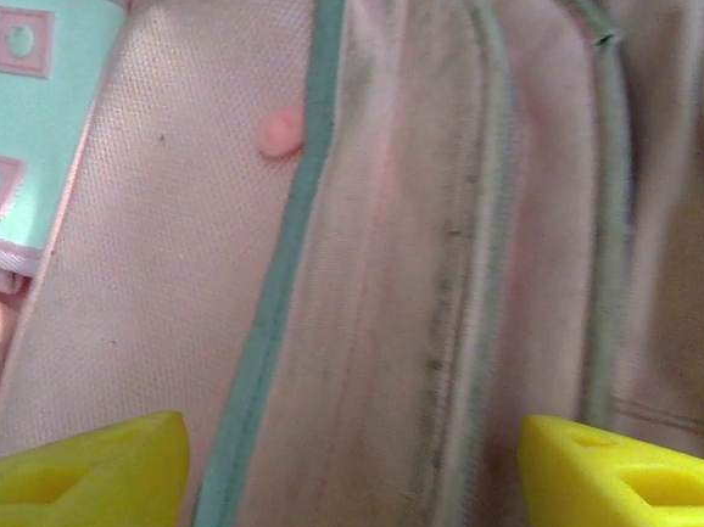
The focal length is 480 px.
From this vantage point, how far off is the surface at (132, 282)? Answer in a sentence.
Looking through the camera, the surface at (132, 282) is about 0.148m away.
Work out how far the surface at (289, 487) is from the surface at (18, 129). Tell me briefly.
Straight-line distance, the surface at (289, 487) to the surface at (18, 129): 0.171m.
Given the surface at (150, 464) and the surface at (289, 487), return the one farther from the camera. Answer in a sentence.
Comparing how far the surface at (150, 464) and the surface at (289, 487) are from the camera, the farther is the surface at (289, 487).
Guess how far the surface at (169, 226) is from the lens. Answer in a sentence.
The camera sees the surface at (169, 226) at a depth of 0.148m.
Does the surface at (18, 129) lie beyond 0.3m of the camera? Reply YES or NO.
NO
